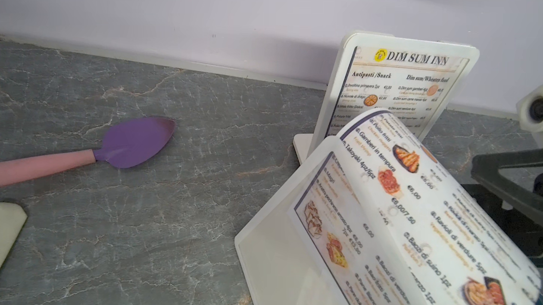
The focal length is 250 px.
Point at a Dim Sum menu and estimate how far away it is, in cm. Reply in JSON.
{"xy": [478, 281], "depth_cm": 14.2}
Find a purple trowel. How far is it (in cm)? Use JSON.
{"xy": [134, 140], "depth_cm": 36.6}
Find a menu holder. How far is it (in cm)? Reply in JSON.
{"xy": [373, 236], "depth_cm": 16.1}
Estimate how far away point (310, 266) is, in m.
0.217
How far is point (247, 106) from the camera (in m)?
0.451
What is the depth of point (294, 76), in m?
0.518
